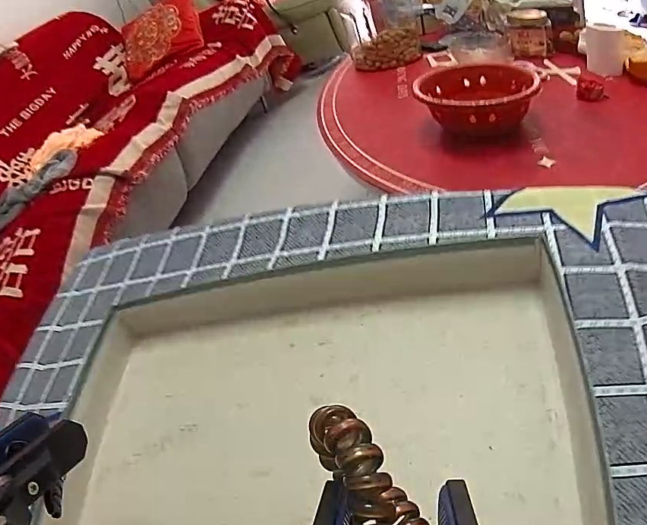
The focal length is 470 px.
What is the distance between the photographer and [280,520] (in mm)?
193

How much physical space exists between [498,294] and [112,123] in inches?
58.39

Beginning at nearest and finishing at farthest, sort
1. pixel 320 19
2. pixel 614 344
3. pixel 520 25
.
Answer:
pixel 614 344
pixel 520 25
pixel 320 19

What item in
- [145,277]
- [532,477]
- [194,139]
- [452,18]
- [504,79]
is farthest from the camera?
[194,139]

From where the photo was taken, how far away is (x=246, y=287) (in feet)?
0.941

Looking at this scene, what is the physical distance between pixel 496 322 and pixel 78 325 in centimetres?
35.5

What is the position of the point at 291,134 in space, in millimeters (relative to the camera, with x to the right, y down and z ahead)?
(-139, -534, 1893)

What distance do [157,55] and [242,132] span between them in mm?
551

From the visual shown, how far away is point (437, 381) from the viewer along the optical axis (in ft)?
0.732

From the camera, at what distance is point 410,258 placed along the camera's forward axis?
10.10 inches

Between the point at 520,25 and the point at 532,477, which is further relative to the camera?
the point at 520,25

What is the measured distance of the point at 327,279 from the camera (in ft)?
0.896

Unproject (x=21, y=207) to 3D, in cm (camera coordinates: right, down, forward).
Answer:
(-80.3, -19.8, 106.1)

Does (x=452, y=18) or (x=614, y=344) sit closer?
(x=614, y=344)

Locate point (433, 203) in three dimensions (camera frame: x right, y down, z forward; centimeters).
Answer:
(8.0, -4.5, 34.0)

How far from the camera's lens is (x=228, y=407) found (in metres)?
0.253

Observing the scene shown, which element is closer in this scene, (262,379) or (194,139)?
(262,379)

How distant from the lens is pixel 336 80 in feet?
3.243

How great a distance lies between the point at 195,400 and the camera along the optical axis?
0.874 ft

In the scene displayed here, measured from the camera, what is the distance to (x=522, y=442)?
0.185 metres

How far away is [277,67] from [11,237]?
4.957 ft

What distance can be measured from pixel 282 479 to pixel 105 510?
0.122 metres

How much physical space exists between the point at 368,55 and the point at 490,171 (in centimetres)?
54.1
